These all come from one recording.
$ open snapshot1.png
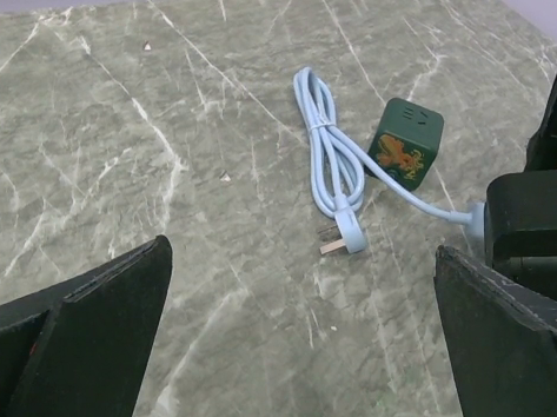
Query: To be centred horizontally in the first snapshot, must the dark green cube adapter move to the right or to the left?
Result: Left
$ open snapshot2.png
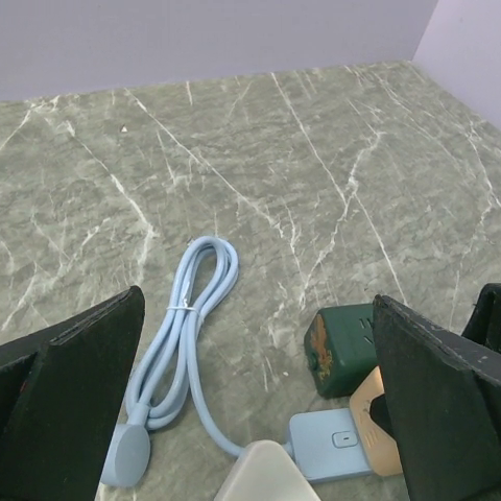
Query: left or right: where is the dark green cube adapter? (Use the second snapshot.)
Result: Right
